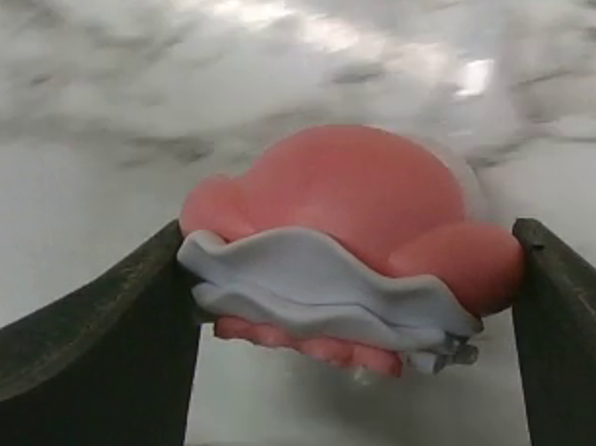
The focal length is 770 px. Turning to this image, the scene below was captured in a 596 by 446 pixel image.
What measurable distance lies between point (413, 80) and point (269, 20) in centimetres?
3.8

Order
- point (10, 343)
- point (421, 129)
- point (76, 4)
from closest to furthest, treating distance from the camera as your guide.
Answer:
1. point (10, 343)
2. point (421, 129)
3. point (76, 4)

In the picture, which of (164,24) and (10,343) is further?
(164,24)

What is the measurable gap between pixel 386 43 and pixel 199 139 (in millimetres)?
51

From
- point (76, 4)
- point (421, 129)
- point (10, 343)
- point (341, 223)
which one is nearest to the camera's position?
point (10, 343)

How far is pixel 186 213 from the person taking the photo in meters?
0.14

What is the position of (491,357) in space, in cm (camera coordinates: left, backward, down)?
(-4.4, -17.5, 3.1)

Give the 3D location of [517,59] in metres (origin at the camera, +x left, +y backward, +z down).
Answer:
(-0.050, -0.169, -0.037)

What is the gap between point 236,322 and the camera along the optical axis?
0.425 ft

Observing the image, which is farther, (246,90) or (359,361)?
(246,90)

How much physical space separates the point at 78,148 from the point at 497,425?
12.2 cm

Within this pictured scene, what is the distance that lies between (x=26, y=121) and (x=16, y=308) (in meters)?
0.05

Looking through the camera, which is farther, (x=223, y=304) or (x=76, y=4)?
(x=76, y=4)

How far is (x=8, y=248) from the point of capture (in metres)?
0.21

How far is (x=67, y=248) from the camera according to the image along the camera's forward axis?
0.662 feet

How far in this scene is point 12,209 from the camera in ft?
0.67

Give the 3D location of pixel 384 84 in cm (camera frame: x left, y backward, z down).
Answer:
(-2.0, -17.8, -3.3)

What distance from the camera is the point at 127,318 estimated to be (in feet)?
0.35

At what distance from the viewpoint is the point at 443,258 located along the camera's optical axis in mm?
121

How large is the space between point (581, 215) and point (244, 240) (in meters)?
0.09

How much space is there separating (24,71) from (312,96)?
0.08 m

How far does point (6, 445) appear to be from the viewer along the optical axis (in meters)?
0.08

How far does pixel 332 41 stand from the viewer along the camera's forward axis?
0.18 m
